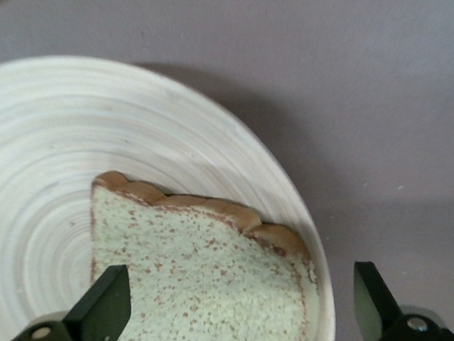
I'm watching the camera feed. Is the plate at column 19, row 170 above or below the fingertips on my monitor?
Above.

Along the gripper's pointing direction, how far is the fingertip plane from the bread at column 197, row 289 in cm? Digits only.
4.5

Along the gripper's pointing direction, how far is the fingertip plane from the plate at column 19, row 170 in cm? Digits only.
7.2

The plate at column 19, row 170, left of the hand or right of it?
left

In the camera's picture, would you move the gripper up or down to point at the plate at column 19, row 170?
up

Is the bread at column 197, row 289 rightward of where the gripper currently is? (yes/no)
No.

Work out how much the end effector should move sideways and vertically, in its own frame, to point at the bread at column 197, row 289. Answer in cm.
2.8 to the left, 3.3 down

